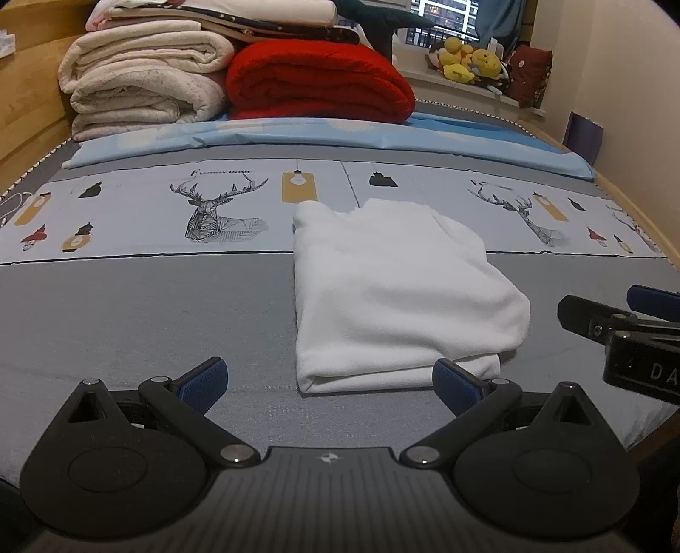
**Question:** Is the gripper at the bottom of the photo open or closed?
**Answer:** It is open.

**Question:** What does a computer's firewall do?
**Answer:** It filters network traffic and blocks connections that aren't allowed.

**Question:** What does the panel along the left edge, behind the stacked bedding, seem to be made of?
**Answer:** It seems to be made of wood.

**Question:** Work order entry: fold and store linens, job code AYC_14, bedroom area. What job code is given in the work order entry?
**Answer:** AYC_14

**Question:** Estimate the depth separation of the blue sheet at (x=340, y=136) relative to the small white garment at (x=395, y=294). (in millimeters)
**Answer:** 438

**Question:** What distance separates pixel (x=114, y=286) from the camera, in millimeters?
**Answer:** 343

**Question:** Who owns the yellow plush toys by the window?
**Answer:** The photo doesn't show who owns them, so I can't tell.

